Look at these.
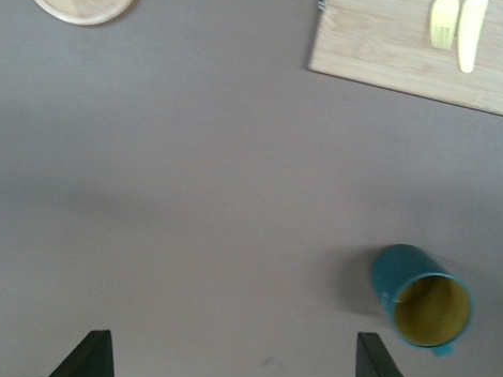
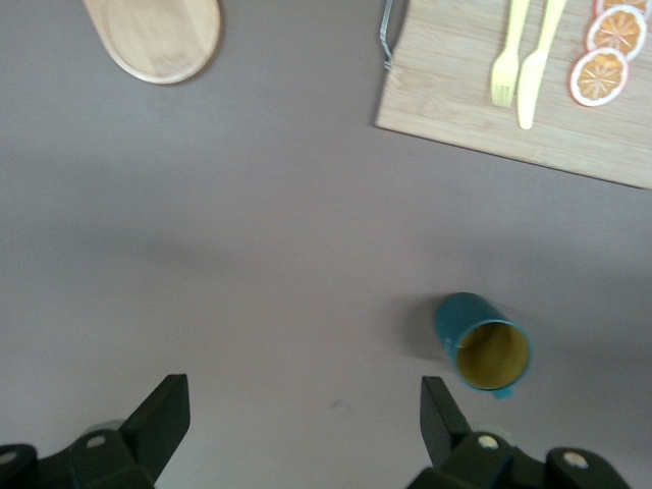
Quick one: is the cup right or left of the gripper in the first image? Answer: right
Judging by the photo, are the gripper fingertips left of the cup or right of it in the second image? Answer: left
